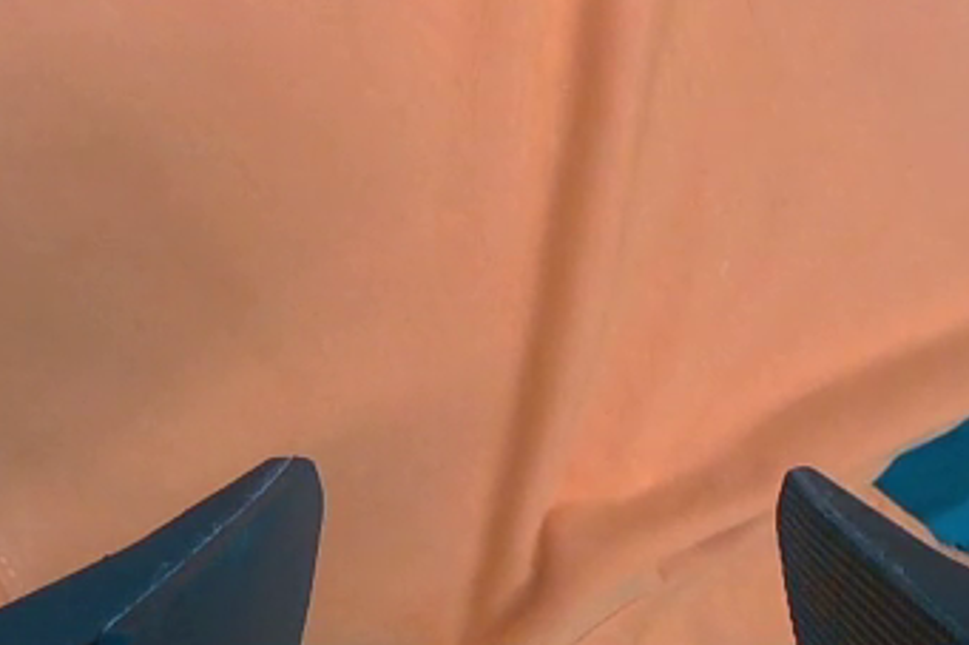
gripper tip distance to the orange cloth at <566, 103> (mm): 119
